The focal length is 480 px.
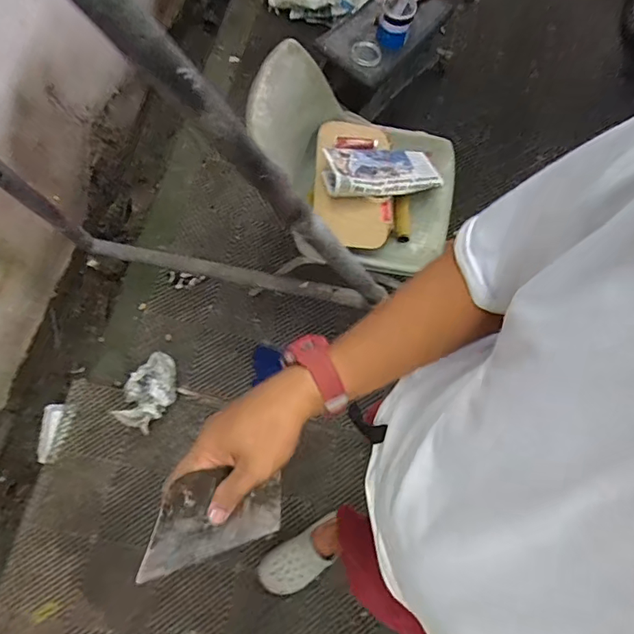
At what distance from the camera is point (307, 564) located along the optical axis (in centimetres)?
133.8

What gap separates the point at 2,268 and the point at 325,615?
1285 mm

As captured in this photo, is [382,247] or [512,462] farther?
[382,247]

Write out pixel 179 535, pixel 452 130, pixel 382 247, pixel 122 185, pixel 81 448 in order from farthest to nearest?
1. pixel 452 130
2. pixel 122 185
3. pixel 81 448
4. pixel 382 247
5. pixel 179 535

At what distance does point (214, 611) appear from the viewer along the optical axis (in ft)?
4.38

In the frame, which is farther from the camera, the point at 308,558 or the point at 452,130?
the point at 452,130

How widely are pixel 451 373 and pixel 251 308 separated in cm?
111.1

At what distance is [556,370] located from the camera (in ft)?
0.90

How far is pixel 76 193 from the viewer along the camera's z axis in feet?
5.21

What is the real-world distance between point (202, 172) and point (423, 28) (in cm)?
83.9

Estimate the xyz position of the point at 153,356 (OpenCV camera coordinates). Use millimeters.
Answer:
(-480, 115, 1433)

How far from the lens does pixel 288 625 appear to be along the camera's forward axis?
4.402ft

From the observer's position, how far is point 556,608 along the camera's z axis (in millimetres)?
278

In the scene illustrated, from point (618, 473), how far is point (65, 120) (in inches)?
62.89

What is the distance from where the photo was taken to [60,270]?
5.039 feet

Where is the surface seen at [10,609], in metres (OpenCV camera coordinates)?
(-0.811, 0.772, 1.322)

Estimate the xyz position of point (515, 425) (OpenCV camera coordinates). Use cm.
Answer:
(12.2, 6.6, 30.0)

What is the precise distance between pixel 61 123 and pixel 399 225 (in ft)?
3.35

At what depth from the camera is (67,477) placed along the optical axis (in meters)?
1.39

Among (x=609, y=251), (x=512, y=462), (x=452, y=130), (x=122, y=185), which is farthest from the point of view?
(x=452, y=130)

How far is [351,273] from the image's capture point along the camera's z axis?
3.444 feet

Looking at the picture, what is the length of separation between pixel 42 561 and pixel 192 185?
1.19m

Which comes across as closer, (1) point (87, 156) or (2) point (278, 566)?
(2) point (278, 566)
